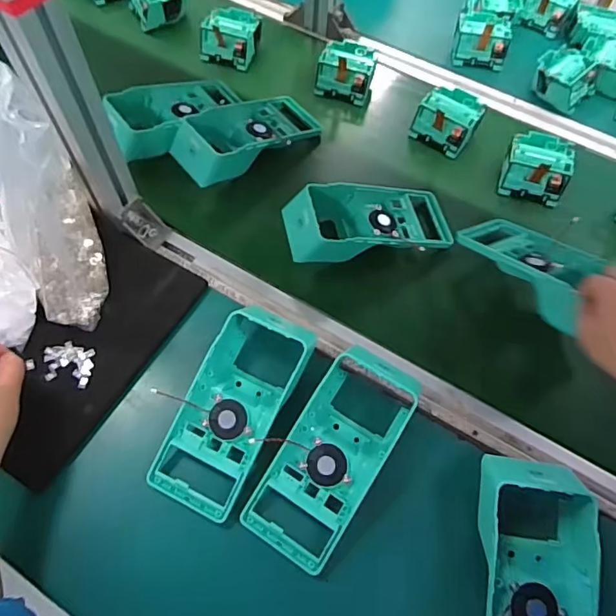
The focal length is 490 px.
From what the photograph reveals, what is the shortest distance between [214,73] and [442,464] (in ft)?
1.987

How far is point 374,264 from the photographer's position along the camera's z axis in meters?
0.571

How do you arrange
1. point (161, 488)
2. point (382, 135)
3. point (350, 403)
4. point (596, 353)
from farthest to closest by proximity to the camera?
1. point (382, 135)
2. point (350, 403)
3. point (161, 488)
4. point (596, 353)

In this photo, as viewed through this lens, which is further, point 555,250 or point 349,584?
point 555,250

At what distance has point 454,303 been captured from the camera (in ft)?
1.789

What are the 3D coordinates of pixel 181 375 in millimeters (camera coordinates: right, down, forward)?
(-125, 67, 483)

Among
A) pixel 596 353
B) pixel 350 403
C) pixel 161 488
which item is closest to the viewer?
pixel 596 353

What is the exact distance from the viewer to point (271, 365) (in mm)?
491

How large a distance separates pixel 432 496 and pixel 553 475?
0.101 meters

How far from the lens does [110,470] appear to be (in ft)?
1.458

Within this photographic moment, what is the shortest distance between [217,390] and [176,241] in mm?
197

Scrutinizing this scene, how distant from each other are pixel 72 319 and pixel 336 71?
47.3 centimetres

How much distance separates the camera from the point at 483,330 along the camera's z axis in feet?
1.728

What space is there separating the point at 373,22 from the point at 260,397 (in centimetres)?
85.4

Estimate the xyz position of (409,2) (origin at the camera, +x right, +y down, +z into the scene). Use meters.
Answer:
(0.202, -0.606, 0.963)

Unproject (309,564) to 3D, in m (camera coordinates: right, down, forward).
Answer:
(0.001, 0.212, 0.400)

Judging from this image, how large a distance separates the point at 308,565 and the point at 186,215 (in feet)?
1.298

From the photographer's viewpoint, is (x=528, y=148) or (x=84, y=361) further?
(x=528, y=148)

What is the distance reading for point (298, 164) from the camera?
65.4cm

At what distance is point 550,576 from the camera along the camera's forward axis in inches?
15.49

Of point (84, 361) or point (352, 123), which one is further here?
point (352, 123)

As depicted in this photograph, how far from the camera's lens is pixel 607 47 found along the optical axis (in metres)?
0.694

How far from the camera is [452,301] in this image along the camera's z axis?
1.793 feet
